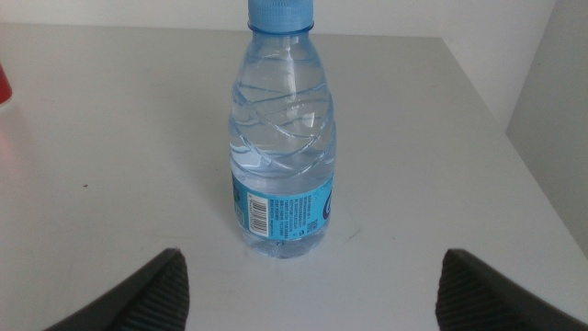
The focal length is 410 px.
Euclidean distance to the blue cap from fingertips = 0.126m
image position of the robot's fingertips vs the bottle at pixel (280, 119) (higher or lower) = lower
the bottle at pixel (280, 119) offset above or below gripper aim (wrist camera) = 0.017m up
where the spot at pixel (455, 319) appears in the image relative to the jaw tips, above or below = below
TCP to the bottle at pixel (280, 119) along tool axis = 0.113m
